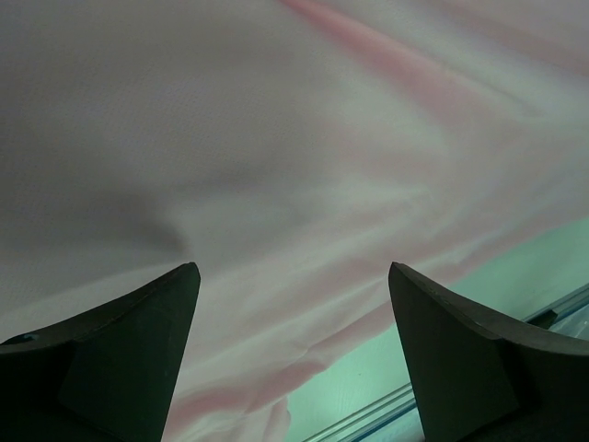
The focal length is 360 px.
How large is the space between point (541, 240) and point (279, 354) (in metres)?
0.275

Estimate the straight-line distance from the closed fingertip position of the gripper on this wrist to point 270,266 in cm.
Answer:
3.7

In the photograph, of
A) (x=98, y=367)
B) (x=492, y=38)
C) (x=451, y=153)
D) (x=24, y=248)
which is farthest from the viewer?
(x=451, y=153)

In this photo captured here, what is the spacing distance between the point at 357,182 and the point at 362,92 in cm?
4.5

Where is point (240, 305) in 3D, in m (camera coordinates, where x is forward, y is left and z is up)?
(0.191, 0.029, -0.041)

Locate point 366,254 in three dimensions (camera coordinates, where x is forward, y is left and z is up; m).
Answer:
(0.216, -0.042, -0.017)

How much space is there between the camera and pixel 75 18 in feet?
0.311

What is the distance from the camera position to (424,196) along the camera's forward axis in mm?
210

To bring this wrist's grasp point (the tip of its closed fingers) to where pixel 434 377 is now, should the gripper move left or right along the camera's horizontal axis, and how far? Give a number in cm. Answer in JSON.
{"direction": "right", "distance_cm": 4.1}

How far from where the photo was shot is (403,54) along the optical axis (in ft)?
0.497

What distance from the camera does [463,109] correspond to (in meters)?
0.186

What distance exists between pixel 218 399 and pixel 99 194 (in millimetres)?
156

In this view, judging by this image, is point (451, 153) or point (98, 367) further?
point (451, 153)

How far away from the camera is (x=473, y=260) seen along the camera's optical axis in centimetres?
28.3

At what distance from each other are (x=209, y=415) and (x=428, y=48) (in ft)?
0.783

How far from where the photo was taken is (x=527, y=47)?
183 mm

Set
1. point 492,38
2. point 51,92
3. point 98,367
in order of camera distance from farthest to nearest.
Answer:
1. point 492,38
2. point 51,92
3. point 98,367

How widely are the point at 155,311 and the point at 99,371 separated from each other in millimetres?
29

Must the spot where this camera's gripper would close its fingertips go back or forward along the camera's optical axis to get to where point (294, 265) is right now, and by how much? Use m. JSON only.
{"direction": "forward", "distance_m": 0.044}

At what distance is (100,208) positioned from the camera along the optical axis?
0.420ft

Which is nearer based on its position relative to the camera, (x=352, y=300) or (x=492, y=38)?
(x=492, y=38)

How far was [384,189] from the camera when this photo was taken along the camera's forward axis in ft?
0.628

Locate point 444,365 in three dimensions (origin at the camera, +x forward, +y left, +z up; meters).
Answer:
(0.095, -0.039, -0.036)

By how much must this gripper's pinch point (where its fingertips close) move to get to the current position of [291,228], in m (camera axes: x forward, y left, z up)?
(0.028, 0.001, 0.016)

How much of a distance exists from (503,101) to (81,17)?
200 millimetres

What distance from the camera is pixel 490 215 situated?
256 millimetres

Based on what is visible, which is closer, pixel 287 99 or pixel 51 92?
pixel 51 92
